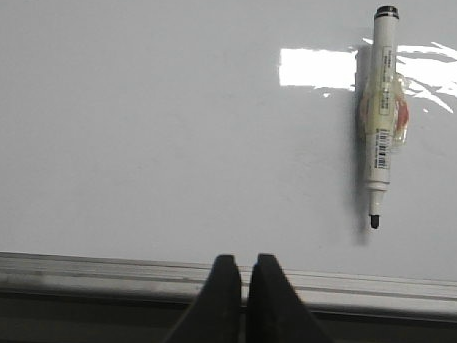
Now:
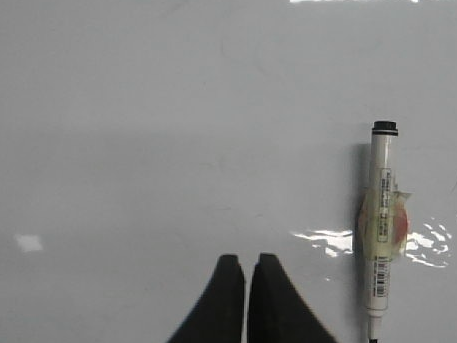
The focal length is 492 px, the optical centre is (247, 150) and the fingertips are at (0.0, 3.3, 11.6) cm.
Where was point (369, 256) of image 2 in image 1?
[371, 130]
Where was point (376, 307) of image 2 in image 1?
[378, 179]
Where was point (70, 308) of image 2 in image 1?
[54, 179]
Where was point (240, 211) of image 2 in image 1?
[241, 97]
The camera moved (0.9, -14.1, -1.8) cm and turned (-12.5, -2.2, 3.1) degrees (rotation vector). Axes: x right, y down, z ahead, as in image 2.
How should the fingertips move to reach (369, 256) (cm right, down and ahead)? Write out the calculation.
Match in image 1: (371, 130)
Lens distortion: small
With the camera's turn undone = (371, 130) rotated by (12.5, 2.2, -3.1) degrees = (392, 11)
Disparity in y = 11 - 256 = -245 px
Pixels from centre = 11 - 150 = -139 px
Depth = (focal length · move down - pixels from centre · move ahead) / disparity = (492 · (-14.1) - (-139) · (-1.8)) / (-245) = (-6937.2 - 250.2) / (-245) = -7187.4 / (-245) = 29.3 cm
Right of the camera = (x - centre x) · depth / focal length = (369 - 247) · 29.3 / 492 = 7.3 cm
Down from the camera = (y - centre y) · depth / focal length = (256 - 150) · 29.3 / 492 = 6.3 cm
From the fingertips = (right, down, depth) - fingertips = (7.3, 6.3, 29.3) - (0.0, 3.3, 11.6) = (7.3, 3.0, 17.7) cm
If I closed now, would that point be between the fingertips? no
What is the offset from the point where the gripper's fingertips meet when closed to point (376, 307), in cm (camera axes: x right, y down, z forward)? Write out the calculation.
Match in image 1: (378, 179)
Lens distortion: small
With the camera's turn undone = (378, 179) rotated by (12.5, 2.2, -3.1) degrees = (399, 63)
Disparity in y = 63 - 307 = -244 px
Pixels from centre = 63 - 150 = -87 px
Depth = (focal length · move down - pixels from centre · move ahead) / disparity = (492 · (-14.1) - (-87) · (-1.8)) / (-244) = (-6937.2 - 156.6) / (-244) = -7093.8 / (-244) = 29.1 cm
Right of the camera = (x - centre x) · depth / focal length = (376 - 247) · 29.1 / 492 = 7.6 cm
Down from the camera = (y - centre y) · depth / focal length = (307 - 150) · 29.1 / 492 = 9.3 cm
From the fingertips = (right, down, depth) - fingertips = (7.6, 9.3, 29.1) - (0.0, 3.3, 11.6) = (7.6, 6.0, 17.5) cm
If I closed now, would that point be between the fingertips? no
